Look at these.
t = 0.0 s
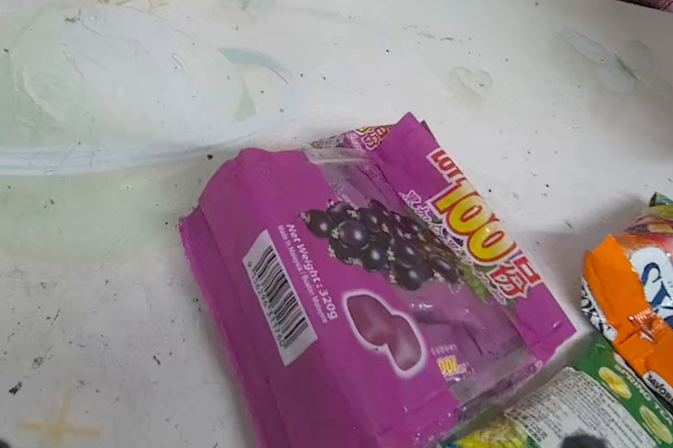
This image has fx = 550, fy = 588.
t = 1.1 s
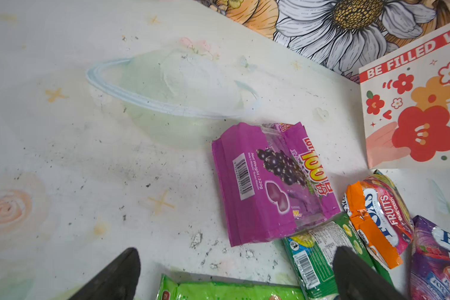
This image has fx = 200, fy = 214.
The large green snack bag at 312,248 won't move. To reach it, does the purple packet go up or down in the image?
down
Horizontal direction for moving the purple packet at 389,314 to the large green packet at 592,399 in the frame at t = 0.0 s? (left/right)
right
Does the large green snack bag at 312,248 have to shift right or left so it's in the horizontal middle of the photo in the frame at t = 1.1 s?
left
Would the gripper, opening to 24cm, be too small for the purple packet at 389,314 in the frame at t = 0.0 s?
no
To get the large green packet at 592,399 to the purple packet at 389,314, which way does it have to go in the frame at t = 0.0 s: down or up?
up
